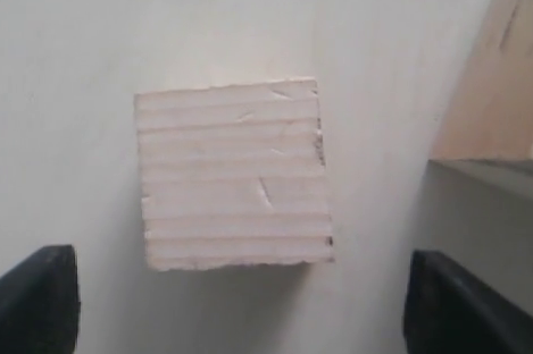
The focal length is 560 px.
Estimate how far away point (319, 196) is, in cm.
14.4
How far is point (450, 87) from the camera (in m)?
0.192
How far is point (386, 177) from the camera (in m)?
0.192
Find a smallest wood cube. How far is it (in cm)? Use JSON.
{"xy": [233, 159], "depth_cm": 14.7}
